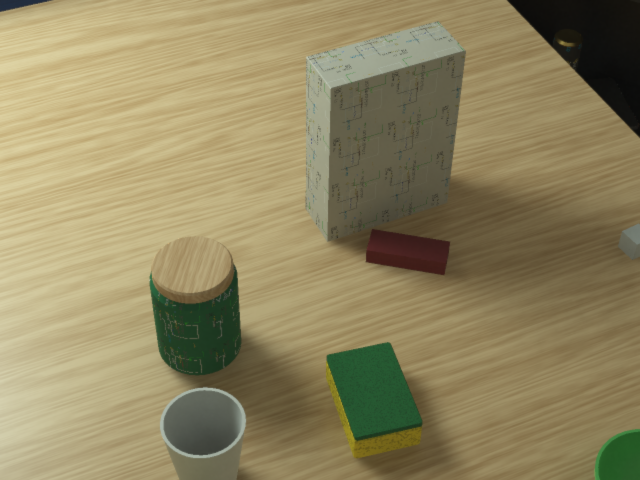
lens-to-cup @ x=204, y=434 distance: 1.10 m
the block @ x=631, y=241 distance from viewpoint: 1.30 m
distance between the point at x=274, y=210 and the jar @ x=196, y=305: 0.28 m
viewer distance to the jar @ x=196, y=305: 1.11 m
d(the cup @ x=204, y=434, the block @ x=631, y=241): 0.54 m
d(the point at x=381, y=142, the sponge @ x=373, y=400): 0.29 m
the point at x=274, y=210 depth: 1.36 m
